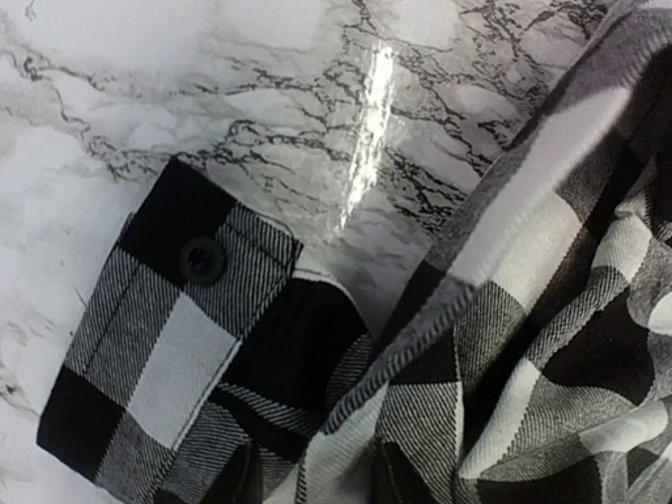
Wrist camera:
Q1. I want to know the distance between the gripper fingertips and the shirt at <536, 394>.
A. 18 centimeters
B. 10 centimeters
C. 31 centimeters
D. 6 centimeters
A1. D. 6 centimeters

